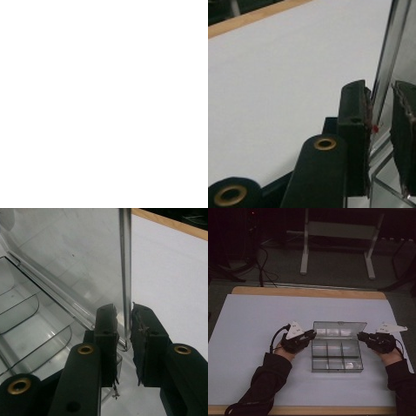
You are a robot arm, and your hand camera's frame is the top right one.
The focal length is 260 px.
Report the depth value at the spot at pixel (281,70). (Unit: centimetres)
27.6
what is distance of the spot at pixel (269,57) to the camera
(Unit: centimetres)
29.6
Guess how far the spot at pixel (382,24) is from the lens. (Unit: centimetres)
34.1
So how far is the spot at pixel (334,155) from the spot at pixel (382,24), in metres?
0.312
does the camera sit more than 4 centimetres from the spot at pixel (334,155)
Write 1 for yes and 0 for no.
1
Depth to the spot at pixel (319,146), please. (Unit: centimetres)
7.2
